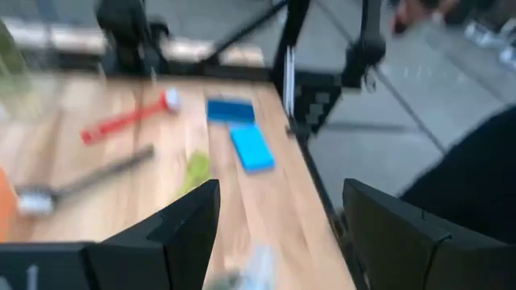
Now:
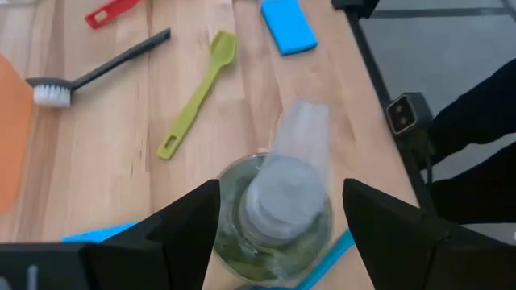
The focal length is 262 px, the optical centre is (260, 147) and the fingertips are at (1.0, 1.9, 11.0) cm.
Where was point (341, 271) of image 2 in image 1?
out of view
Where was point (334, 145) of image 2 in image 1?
[290, 253]
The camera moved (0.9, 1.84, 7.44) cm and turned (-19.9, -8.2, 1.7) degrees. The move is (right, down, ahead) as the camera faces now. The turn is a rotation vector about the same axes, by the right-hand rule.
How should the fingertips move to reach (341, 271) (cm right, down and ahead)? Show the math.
In image 1: out of view, so can't triangulate
Depth ~ 29.9 cm
Right of the camera ~ 9.4 cm
Down from the camera ~ 14.4 cm
From the fingertips = (right, down, depth) - fingertips = (9.4, 14.4, 29.9) - (1.0, 1.9, 11.0) = (8.4, 12.5, 18.9) cm
Between the fingers? no
